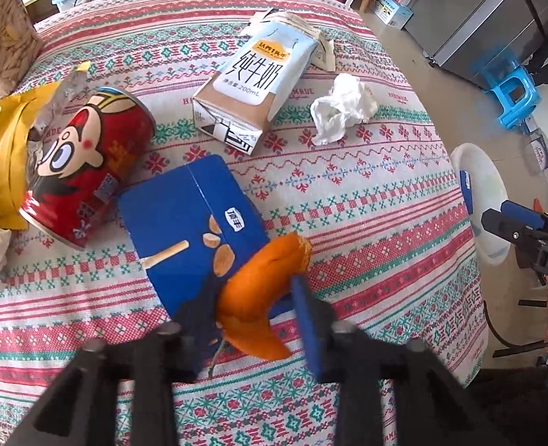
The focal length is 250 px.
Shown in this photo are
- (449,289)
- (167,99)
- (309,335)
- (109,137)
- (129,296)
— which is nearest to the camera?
(309,335)

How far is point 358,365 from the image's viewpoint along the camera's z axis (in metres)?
0.060

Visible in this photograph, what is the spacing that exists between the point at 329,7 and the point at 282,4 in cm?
8.5

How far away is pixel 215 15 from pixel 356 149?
0.205 meters

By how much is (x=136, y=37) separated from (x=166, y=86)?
0.281 feet

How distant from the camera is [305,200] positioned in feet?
0.554

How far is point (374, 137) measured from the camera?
20.2 centimetres

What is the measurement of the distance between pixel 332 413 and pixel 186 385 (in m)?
0.101

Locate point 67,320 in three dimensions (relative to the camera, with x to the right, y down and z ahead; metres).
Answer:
(-0.123, 0.061, 0.105)

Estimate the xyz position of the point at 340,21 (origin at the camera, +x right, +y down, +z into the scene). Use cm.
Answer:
(9.6, -26.9, 24.9)

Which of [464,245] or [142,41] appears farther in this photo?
[464,245]

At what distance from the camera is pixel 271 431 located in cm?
12.3

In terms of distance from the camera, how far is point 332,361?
67mm

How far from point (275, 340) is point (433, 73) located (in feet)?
4.585

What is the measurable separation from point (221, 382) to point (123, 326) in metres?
0.067

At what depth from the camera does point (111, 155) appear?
4.09 inches

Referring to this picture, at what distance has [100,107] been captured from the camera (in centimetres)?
9.7

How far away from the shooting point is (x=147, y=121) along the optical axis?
4.66 inches

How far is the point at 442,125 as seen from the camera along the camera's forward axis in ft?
2.568

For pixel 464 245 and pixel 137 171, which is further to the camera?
pixel 464 245

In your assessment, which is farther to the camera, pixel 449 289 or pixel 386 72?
pixel 386 72

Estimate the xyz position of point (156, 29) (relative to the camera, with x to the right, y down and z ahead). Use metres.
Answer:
(-0.112, -0.191, 0.172)

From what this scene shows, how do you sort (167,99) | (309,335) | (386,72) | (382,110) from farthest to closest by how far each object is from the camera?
1. (386,72)
2. (382,110)
3. (167,99)
4. (309,335)
